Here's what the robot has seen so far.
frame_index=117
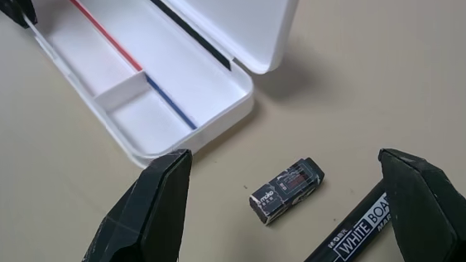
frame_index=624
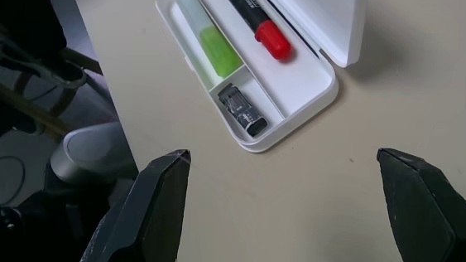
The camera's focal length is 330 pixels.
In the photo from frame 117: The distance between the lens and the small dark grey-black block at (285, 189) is 0.18 m.
